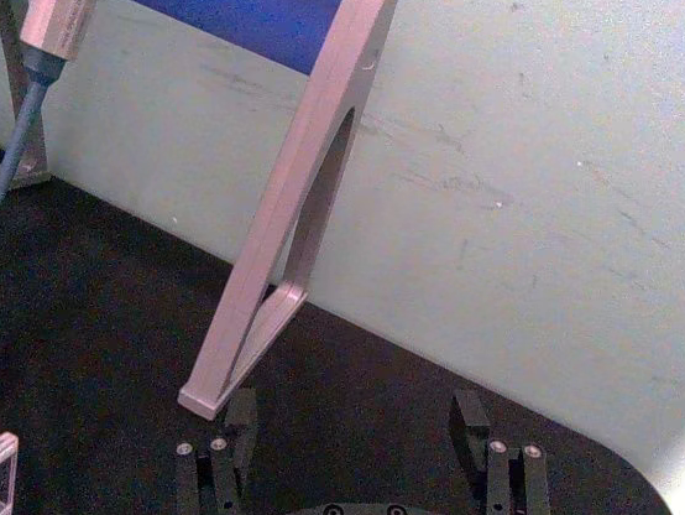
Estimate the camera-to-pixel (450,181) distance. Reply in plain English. Pixel (450,181) sits about 38.9 centimetres away.
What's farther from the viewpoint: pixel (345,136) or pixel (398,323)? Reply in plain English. Pixel (398,323) is further.
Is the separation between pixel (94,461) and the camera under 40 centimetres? yep
